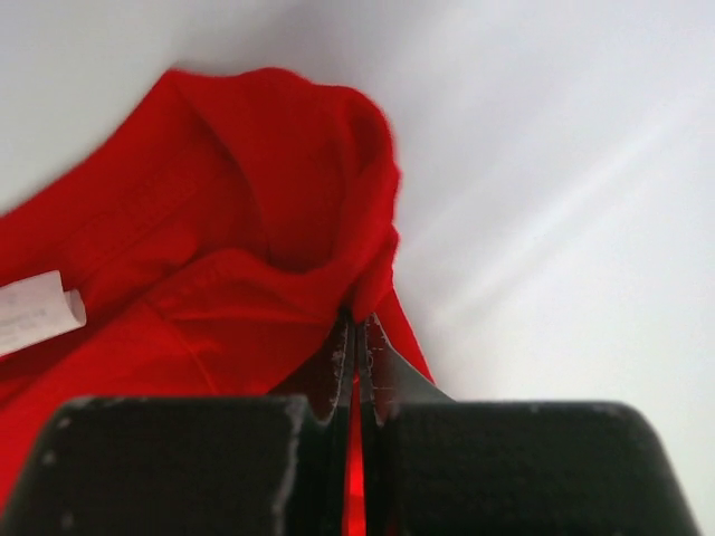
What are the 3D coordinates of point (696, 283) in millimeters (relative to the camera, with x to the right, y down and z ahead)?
(169, 10, 223)

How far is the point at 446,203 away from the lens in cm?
16.4

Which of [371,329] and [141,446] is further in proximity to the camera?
[371,329]

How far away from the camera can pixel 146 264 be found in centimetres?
14.1

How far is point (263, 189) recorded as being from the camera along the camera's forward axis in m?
0.14

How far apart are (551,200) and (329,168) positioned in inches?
3.66

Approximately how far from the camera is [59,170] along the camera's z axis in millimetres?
126

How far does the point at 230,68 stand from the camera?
5.05 inches

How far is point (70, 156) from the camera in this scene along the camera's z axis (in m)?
0.13

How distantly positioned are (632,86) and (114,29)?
17.7 centimetres

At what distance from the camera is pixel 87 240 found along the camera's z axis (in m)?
0.14

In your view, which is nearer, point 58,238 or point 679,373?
point 58,238

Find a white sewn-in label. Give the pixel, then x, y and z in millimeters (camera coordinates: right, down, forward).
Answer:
[34,313], at (-100, 15, 135)

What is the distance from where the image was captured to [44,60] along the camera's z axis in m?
0.12

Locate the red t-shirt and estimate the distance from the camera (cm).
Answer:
(223, 223), 14.4 cm

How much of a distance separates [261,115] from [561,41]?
10.7 centimetres

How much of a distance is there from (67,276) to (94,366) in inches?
1.20

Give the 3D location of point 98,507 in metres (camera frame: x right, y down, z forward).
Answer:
(-0.019, 0.018, 0.032)

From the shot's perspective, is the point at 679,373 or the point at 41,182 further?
the point at 679,373
